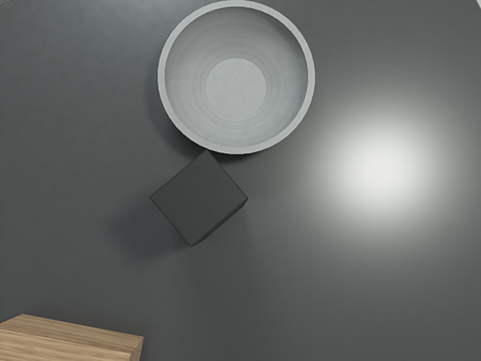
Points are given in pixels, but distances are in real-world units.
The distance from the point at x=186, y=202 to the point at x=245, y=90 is 5.6 inches.
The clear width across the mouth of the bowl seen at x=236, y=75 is 3.8 inches.
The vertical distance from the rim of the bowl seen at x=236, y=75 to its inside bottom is 1.2 inches.
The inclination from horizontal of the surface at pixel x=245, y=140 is 49 degrees.
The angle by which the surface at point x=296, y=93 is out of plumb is 38 degrees.
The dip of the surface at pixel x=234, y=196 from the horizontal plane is 0 degrees.
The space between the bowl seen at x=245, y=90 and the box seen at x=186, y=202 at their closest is 0.4 inches.
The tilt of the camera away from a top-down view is 5 degrees.
